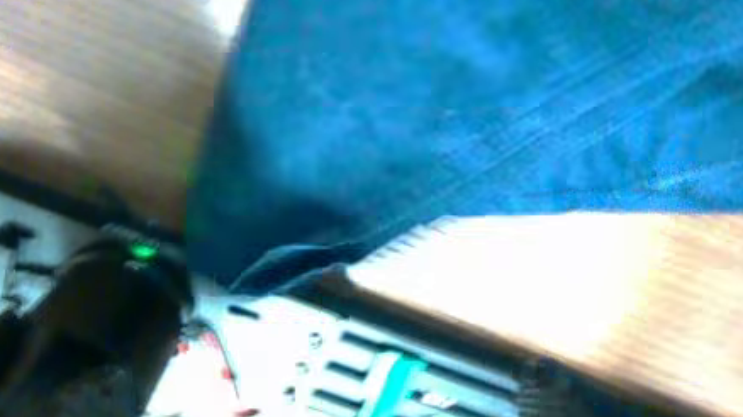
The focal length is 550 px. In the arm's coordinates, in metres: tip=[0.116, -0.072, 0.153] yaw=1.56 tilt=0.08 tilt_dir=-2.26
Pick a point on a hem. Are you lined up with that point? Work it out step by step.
Hem: pixel (577, 97)
Where the gripper would land: (348, 128)
Offset right in the image ≈ 0.094 m
Offset up in the image ≈ 0.018 m
Image right, in the arm's axes = (cos(yaw), sin(yaw)) = (cos(1.56), sin(1.56)) = (0.011, 1.000)
Image up, in the arm's axes = (-sin(yaw), cos(yaw)) = (-1.000, 0.011)
Move = offset right × image right + offset up × image up = 0.094 × (0.011, 1.000) + 0.018 × (-1.000, 0.011) = (-0.017, 0.094) m
New position = tip + move = (0.116, -0.072) + (-0.017, 0.094) = (0.099, 0.022) m
Length of the move = √((-0.017)² + 0.094²) = 0.096 m
Lined up (within 0.02 m)? 0.096 ≥ 0.02, so no
